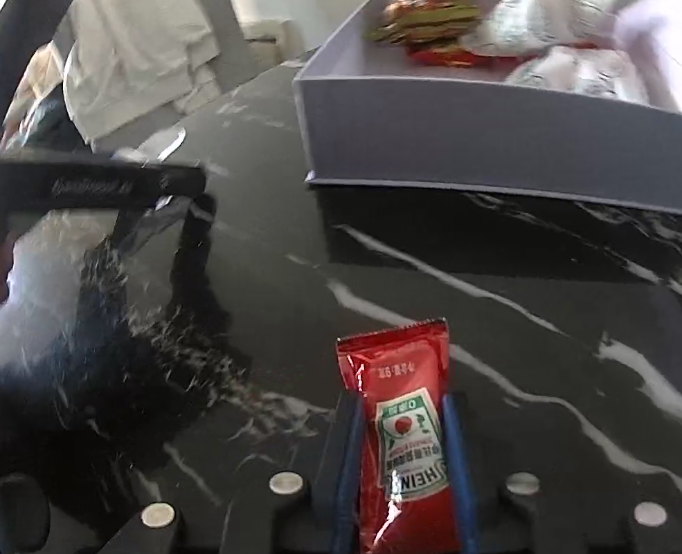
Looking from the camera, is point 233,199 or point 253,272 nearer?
point 253,272

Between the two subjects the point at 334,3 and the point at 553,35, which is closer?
the point at 553,35

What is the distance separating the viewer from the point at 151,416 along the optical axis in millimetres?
139

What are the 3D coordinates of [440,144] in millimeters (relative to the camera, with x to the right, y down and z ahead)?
(43, -60, 181)

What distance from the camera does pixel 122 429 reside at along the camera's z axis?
13.6cm

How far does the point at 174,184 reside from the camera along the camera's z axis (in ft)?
0.646

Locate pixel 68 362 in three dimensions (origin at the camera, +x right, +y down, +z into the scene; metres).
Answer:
(-0.124, 0.036, 0.161)

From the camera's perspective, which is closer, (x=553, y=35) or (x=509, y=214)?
(x=509, y=214)

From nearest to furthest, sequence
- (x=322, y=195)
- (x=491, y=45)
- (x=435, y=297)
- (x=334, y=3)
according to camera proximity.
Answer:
(x=435, y=297) → (x=322, y=195) → (x=491, y=45) → (x=334, y=3)

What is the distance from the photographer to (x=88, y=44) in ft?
1.978

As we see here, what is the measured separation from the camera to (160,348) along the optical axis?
0.521 feet

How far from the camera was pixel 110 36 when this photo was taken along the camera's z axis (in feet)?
2.070

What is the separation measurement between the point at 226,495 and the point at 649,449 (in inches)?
5.34

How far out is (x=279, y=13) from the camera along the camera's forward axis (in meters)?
0.832

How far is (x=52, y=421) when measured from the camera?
0.465ft

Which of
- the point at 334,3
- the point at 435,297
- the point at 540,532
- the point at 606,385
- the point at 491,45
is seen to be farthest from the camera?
the point at 334,3

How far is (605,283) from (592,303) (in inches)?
0.54

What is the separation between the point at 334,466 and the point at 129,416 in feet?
0.320

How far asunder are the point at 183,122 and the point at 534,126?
0.257 metres

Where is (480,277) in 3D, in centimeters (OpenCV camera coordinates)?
(5.4, 0.0, 16.0)

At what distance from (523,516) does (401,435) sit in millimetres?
48

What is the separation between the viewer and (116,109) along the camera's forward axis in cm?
69.2

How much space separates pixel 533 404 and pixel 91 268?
0.215m
